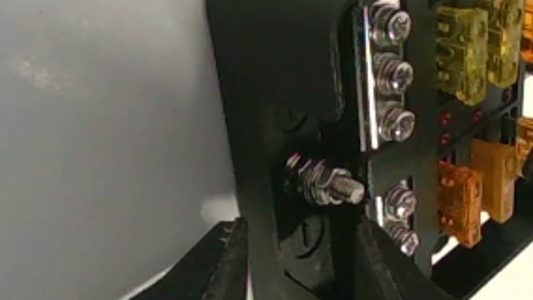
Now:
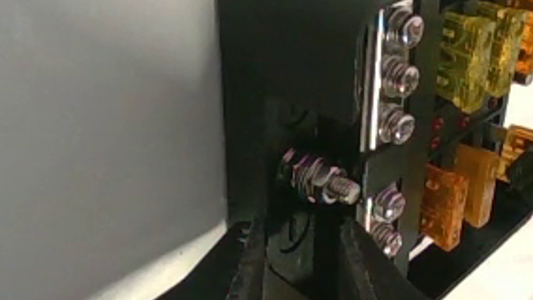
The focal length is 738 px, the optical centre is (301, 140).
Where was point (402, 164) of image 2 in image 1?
[410, 161]
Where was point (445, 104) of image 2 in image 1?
[449, 98]
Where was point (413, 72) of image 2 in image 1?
[406, 67]
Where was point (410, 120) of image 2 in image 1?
[409, 117]
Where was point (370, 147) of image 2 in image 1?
[372, 146]
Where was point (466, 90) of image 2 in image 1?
[466, 83]
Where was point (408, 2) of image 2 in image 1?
out of view
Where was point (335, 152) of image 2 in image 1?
[340, 155]
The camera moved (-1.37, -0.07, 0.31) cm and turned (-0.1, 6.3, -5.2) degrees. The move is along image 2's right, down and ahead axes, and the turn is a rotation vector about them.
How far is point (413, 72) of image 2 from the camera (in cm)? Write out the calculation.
In image 1: (406, 67)
Lens distortion: small
Corrected for the turn = (406, 67) rotated by (0.1, -6.3, 5.2) degrees = (330, 72)
Shift in x = 330 - 413 = -83 px
Pixels from centre = 330 - 301 = 29 px
Depth = (focal length · move right - pixels from centre · move ahead) / shift = (738 · (-1.37) - 29 · 0.31) / (-83) = (-1011.06 - 8.99) / (-83) = -1020.05 / (-83) = 12.3 cm
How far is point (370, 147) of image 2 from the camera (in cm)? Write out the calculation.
In image 1: (372, 146)
Lens distortion: small
Corrected for the turn = (372, 146) rotated by (0.1, -6.3, 5.2) degrees = (290, 147)
Shift in x = 290 - 370 = -80 px
Pixels from centre = 290 - 301 = -11 px
Depth = (focal length · move right - pixels from centre · move ahead) / shift = (738 · (-1.37) - (-11) · 0.31) / (-80) = (-1011.06 - (-3.41)) / (-80) = -1007.65 / (-80) = 12.6 cm
